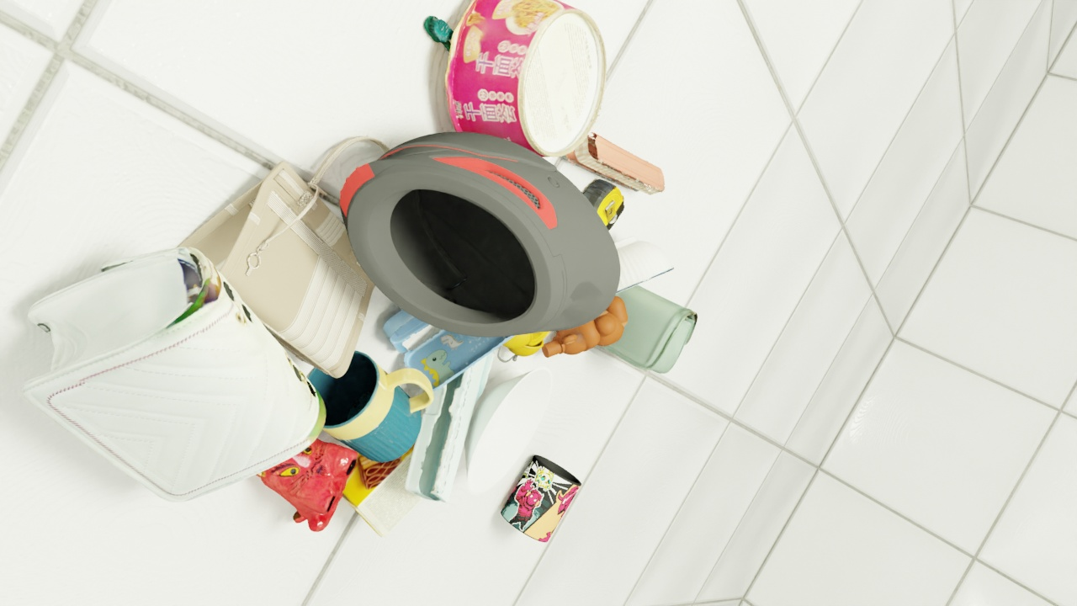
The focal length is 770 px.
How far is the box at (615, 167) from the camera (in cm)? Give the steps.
Edges: (578, 146), (663, 190)
True span ≈ 12.0 cm
Apparent span = √((663 - 578)² + (190 - 146)²) = 96 px
Distance from the camera = focal length · true span / apparent span = 770 · 12.0 / 96 = 96.2 cm
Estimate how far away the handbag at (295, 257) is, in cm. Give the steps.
Edges: (386, 146), (240, 297)
True span ≈ 18.7 cm
Apparent span = √((386 - 240)² + (297 - 146)²) = 210 px
Distance from the camera = focal length · true span / apparent span = 770 · 18.7 / 210 = 68.6 cm
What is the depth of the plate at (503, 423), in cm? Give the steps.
Edges: (539, 368), (476, 493)
True span ≈ 17.0 cm
Apparent span = √((539 - 476)² + (493 - 368)²) = 140 px
Distance from the camera = focal length · true span / apparent span = 770 · 17.0 / 140 = 93.5 cm
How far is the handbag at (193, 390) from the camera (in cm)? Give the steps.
Edges: (78, 282), (247, 478)
True span ≈ 19.8 cm
Apparent span = √((247 - 78)² + (478 - 282)²) = 259 px
Distance from the camera = focal length · true span / apparent span = 770 · 19.8 / 259 = 58.9 cm
